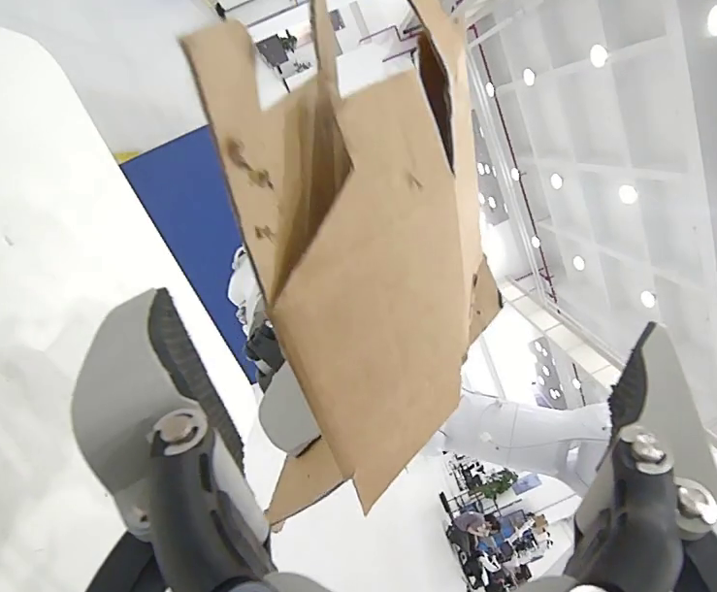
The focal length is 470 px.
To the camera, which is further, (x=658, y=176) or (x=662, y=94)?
(x=658, y=176)

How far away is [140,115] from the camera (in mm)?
2837

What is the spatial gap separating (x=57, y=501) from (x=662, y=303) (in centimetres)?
619.0

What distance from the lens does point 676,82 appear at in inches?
141.57

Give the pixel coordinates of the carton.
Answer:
[366, 257]

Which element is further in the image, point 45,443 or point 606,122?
point 606,122

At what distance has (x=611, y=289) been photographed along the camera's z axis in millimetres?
6148

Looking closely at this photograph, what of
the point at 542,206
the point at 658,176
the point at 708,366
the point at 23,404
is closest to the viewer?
the point at 23,404

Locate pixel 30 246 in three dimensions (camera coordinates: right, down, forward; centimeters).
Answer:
(-30.7, -4.6, 46.4)

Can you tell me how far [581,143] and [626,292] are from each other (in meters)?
2.108

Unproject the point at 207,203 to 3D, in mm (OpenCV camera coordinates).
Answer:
(-353, -217, 1142)

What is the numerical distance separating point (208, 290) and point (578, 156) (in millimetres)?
5823

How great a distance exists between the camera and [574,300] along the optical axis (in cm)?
723.0

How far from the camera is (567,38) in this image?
195.42 inches

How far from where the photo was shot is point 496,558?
6093mm

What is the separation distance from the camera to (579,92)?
514.6 cm

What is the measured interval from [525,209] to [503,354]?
2415mm

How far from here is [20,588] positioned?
0.301 metres
